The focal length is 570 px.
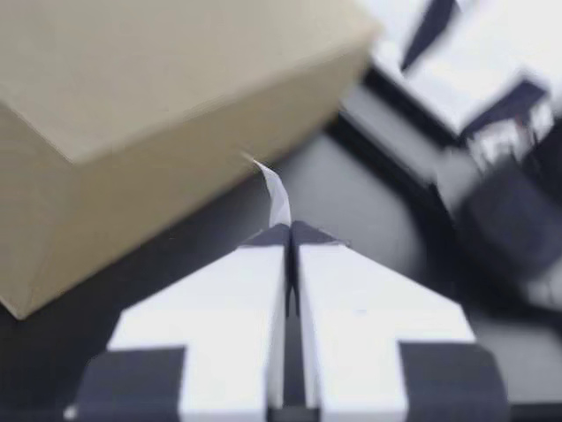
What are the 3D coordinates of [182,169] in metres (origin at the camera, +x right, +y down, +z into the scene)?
(-0.061, -0.026, 0.352)

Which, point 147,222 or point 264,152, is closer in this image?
point 147,222

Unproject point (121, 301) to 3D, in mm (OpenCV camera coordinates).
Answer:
(-99, 56, 353)

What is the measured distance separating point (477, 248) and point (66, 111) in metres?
0.426

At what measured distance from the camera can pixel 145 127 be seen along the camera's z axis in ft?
0.896

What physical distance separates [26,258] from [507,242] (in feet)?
1.459

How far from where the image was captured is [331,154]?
1.906 ft

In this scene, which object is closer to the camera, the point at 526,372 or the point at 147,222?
the point at 147,222

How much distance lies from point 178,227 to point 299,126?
0.179m

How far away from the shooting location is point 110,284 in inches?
14.04

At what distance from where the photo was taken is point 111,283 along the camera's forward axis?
0.358m

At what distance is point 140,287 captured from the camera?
0.366 meters

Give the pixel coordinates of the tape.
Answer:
(276, 193)

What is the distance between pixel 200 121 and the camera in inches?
12.56

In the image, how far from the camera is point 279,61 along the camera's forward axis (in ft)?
1.287

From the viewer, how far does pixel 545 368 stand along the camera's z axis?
50.9 cm

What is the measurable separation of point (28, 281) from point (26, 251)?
20 mm

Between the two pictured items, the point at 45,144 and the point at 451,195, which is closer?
the point at 45,144
